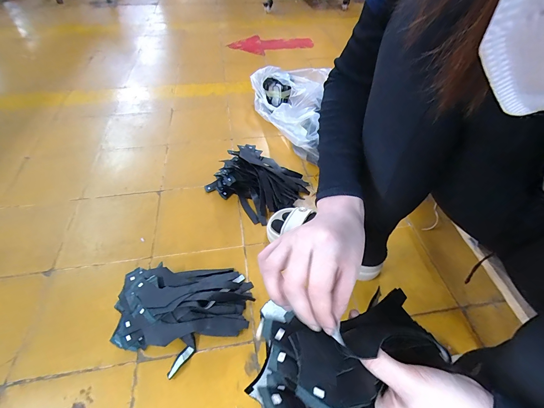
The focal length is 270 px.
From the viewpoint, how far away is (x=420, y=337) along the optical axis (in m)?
0.279

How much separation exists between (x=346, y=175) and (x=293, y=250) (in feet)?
0.390

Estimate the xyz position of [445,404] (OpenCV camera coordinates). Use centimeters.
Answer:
(13.3, 15.3, 20.6)

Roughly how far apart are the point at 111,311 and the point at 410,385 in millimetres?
507

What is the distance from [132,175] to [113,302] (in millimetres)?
348

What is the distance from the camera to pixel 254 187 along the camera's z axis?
0.667 meters

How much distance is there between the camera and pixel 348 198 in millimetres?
292

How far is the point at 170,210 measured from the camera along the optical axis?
657 mm

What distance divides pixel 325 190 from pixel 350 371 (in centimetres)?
17.6

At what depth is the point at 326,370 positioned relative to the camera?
8.40 inches

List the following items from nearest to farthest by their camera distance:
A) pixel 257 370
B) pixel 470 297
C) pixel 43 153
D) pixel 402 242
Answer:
pixel 257 370 → pixel 470 297 → pixel 402 242 → pixel 43 153

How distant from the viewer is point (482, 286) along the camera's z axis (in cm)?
54.3

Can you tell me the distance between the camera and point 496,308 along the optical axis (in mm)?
529

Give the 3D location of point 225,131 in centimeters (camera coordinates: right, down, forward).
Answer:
(-15.4, -24.3, 90.0)

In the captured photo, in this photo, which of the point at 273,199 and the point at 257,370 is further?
the point at 273,199

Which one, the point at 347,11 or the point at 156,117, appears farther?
the point at 347,11

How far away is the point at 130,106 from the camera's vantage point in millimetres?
940

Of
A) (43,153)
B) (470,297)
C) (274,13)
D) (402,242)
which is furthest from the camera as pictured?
(274,13)

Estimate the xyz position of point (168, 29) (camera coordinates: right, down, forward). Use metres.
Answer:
(-0.633, -1.072, 1.654)

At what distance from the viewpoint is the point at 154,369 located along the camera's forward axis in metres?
0.441

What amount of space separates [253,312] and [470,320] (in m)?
0.410

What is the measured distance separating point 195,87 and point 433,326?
103.4 centimetres

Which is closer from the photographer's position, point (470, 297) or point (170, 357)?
point (170, 357)
